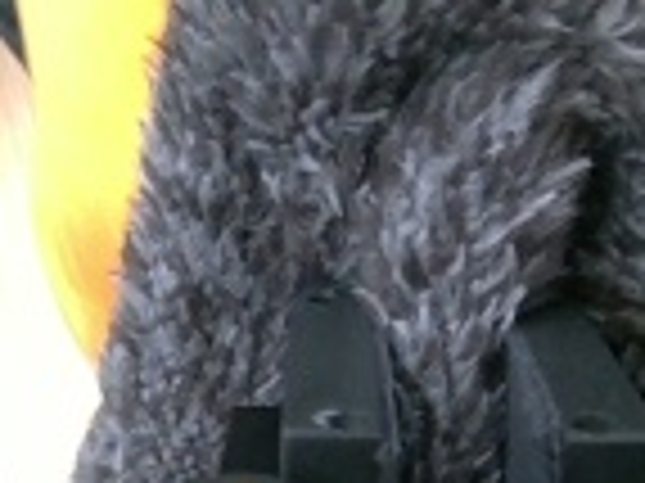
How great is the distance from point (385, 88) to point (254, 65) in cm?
1.1

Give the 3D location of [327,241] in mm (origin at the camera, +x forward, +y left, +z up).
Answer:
(89, 0, 0)

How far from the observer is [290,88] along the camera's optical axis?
84 mm

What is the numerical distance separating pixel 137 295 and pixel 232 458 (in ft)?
0.07

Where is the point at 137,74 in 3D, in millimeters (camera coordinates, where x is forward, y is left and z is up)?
(142, 27, 24)

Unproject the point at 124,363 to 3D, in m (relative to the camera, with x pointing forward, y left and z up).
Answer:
(0.096, 0.020, -0.012)

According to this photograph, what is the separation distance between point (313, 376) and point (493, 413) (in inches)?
0.72

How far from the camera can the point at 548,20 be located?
3.19 inches

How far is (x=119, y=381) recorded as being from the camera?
0.318 ft

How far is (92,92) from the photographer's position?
0.472 ft

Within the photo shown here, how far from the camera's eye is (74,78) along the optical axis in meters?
0.14

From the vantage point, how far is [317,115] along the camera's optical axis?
8.5cm

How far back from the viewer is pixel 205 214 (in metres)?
0.09

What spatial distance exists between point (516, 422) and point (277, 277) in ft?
0.08

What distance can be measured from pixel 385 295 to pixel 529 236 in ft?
0.04

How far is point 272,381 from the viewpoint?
9.2cm

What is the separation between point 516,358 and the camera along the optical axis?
83mm

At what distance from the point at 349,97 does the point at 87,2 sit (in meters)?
0.07
